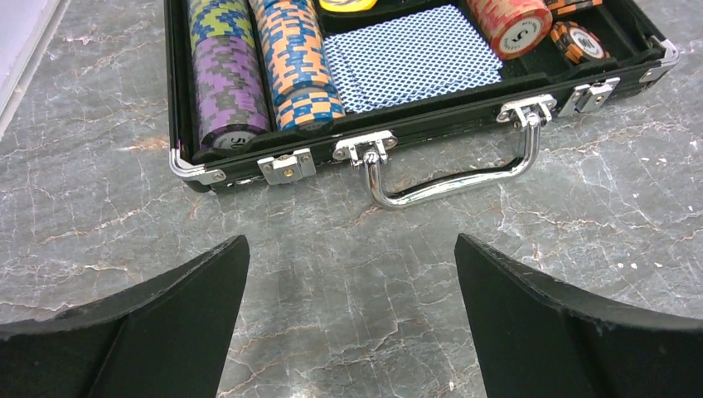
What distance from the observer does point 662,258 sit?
197 mm

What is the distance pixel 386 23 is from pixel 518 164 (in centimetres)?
12.5

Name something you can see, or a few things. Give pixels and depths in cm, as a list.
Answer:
- black chip briefcase [439,112]: 19.6 cm

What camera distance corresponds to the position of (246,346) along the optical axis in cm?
18.3

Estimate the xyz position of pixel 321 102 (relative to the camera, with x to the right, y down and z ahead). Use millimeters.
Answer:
(-20, -53, 195)

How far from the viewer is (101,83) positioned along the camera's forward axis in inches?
10.06

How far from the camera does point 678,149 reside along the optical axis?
22.5 cm

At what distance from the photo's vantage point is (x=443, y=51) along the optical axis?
0.744 feet

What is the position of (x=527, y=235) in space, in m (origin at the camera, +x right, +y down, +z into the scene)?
(0.097, 0.020, 0.204)

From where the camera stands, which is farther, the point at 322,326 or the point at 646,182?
the point at 646,182

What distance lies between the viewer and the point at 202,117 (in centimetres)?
19.1

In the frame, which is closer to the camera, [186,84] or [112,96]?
[186,84]

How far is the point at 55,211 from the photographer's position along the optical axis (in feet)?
0.707

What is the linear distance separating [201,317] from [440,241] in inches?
5.42

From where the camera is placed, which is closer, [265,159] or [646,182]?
[265,159]

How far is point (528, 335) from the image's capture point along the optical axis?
8.9 centimetres

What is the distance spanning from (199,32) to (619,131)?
0.271 meters

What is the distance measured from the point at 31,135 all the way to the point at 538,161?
0.333 metres
